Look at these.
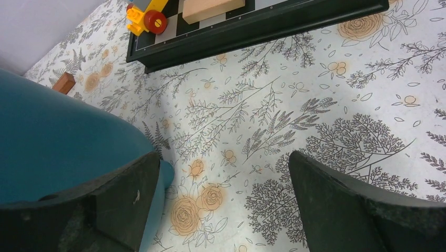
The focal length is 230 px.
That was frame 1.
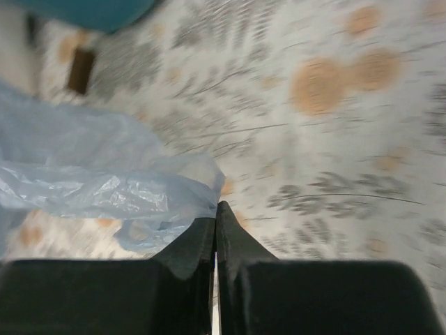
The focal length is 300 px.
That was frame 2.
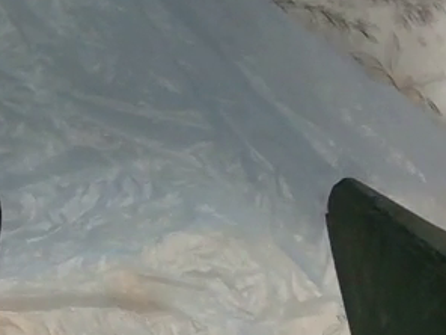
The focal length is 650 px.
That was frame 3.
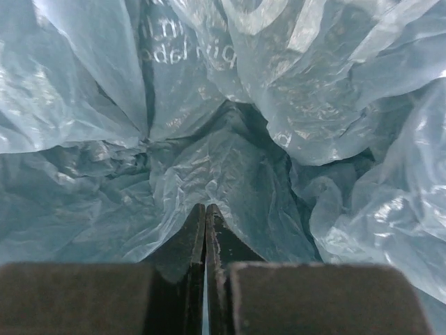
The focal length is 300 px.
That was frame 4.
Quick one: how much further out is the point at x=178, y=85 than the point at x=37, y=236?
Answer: 29 millimeters
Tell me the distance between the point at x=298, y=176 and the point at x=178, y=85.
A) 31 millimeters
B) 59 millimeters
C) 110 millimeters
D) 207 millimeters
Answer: C) 110 millimeters
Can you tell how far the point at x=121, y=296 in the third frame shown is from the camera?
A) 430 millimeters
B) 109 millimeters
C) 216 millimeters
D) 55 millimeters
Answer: C) 216 millimeters
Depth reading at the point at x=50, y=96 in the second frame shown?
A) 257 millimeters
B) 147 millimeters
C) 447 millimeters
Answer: C) 447 millimeters
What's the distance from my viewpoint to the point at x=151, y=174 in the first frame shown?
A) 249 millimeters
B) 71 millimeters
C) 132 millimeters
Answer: C) 132 millimeters
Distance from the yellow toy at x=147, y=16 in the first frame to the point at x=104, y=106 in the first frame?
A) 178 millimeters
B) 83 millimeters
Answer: A) 178 millimeters
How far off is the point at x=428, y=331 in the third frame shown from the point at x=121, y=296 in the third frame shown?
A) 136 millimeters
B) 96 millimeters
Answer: A) 136 millimeters
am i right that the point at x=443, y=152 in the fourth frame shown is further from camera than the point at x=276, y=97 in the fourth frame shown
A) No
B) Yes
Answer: A) No
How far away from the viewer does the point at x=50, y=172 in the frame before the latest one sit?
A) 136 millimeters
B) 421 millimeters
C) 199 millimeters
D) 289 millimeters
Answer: C) 199 millimeters
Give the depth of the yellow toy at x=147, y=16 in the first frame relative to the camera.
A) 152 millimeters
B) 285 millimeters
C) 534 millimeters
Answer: B) 285 millimeters
